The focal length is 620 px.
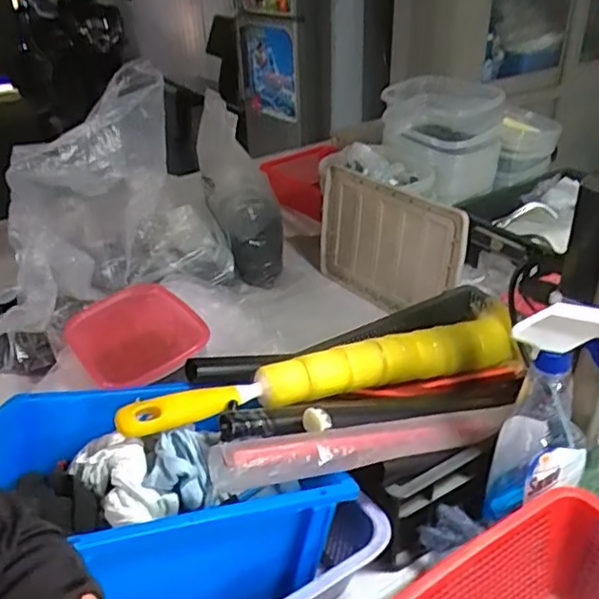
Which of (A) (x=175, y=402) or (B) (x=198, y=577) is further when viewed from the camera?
(A) (x=175, y=402)

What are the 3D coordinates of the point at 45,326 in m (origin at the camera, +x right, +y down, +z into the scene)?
(-0.377, 0.040, 0.920)

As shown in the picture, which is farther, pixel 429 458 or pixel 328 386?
pixel 328 386

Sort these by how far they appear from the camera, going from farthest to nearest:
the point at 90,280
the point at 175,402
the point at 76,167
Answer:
the point at 90,280 → the point at 76,167 → the point at 175,402

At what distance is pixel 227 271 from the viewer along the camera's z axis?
1118mm

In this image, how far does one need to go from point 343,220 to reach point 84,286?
1.550ft

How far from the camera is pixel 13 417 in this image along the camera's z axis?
22.67 inches

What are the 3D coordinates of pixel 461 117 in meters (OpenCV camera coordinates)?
(0.307, -0.345, 1.175)

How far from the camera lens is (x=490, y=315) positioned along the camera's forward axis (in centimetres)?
86.3

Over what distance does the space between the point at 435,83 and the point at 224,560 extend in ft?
3.765

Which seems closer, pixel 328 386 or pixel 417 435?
pixel 417 435

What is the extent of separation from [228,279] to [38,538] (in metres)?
0.865

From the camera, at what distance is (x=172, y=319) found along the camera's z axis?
90.1 cm

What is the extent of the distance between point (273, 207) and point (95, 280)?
1.078ft

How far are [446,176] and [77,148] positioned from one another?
650mm

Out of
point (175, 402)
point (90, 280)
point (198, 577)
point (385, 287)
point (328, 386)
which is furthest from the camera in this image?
point (385, 287)

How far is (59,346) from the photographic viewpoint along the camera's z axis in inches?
36.37

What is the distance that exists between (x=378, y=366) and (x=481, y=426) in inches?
4.99

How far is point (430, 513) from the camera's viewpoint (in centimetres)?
62.2

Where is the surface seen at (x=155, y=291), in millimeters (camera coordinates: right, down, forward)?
(-207, -12, 893)

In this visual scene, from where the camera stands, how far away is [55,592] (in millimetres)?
256

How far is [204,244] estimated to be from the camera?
105.1 cm

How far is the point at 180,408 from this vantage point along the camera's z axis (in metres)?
0.577
